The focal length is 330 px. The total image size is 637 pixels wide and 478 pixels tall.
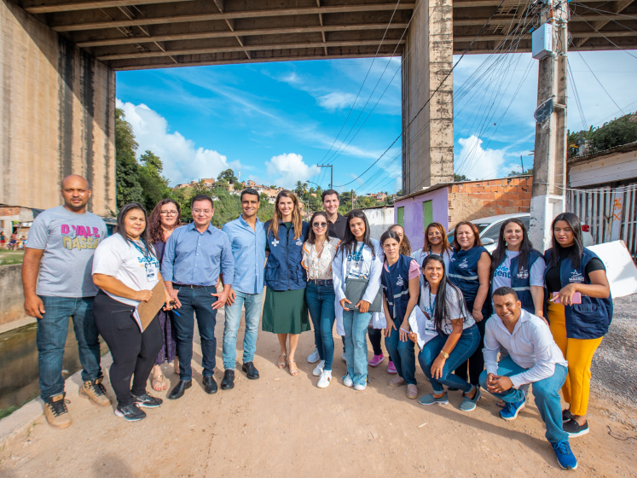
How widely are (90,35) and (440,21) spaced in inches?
721

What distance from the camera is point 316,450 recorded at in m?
2.39

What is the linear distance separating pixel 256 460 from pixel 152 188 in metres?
33.7

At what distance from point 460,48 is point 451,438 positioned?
21401 mm

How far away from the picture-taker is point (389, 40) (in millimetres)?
16999

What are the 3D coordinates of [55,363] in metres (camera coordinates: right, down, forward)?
(-2.20, 1.04, 2.84)

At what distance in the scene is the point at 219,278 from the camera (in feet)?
11.7

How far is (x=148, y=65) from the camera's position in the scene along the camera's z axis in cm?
2059

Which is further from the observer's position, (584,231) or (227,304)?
(584,231)

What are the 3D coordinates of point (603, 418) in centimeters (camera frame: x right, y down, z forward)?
(243, 153, 265)

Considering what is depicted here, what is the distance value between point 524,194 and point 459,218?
7.11 ft

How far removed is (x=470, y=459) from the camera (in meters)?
2.23

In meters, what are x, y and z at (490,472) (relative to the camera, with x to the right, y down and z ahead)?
(1.14, 1.54, 2.10)

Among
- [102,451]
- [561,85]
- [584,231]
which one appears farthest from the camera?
[584,231]

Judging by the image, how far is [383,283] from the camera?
3.42 m

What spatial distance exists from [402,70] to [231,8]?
8.74 metres

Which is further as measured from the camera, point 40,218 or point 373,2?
point 373,2

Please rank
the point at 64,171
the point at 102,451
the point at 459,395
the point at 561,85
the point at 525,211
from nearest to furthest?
the point at 102,451
the point at 459,395
the point at 561,85
the point at 525,211
the point at 64,171

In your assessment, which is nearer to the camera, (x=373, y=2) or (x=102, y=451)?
(x=102, y=451)

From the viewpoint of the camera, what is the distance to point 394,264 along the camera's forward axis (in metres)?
3.33

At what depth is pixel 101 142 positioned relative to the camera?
19.8 meters

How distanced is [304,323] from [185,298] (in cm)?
129

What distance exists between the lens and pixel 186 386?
335cm
